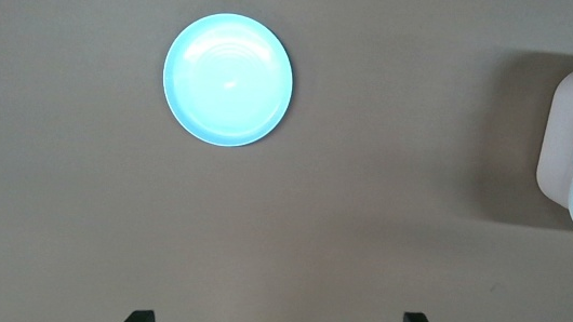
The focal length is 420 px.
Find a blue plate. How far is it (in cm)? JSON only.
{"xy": [228, 69], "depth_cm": 60.4}
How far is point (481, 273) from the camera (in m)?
0.67
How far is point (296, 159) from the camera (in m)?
0.64
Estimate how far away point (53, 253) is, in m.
0.68
